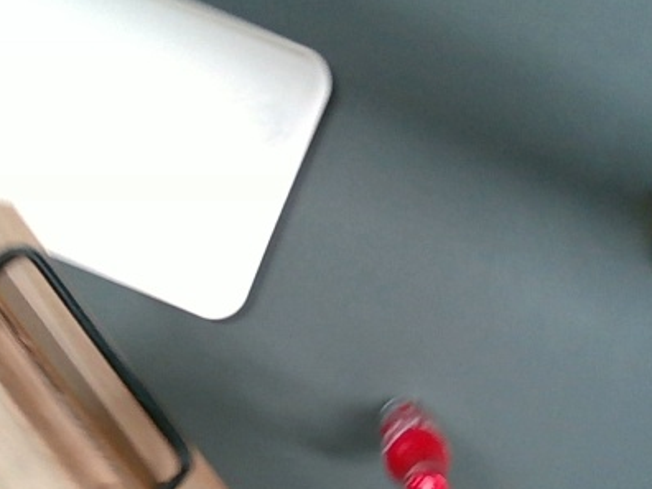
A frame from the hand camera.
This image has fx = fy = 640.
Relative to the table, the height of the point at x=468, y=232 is 0.00 m.
